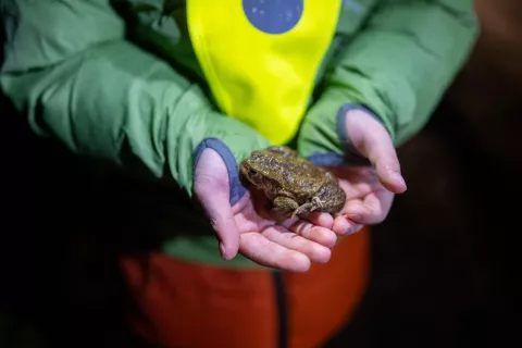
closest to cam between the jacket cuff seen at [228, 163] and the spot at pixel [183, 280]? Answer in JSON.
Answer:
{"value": "jacket cuff seen at [228, 163]"}
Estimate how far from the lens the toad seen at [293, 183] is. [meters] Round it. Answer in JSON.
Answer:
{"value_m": 0.67}
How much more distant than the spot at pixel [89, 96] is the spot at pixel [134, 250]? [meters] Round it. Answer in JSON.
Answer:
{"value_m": 0.12}
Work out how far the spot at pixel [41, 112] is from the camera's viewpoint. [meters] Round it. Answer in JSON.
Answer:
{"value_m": 0.68}
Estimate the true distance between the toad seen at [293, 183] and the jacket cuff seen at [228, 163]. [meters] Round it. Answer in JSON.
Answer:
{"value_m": 0.07}
